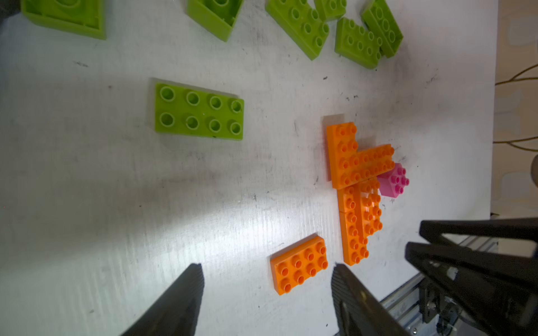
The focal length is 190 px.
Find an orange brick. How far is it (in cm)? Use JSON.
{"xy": [298, 265], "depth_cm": 18.6}
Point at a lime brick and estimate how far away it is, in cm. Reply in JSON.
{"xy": [191, 112], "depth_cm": 13.5}
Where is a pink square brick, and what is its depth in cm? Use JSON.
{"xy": [393, 180], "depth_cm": 23.4}
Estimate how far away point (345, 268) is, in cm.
8.8
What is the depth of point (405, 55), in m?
0.266
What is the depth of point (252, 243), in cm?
17.4
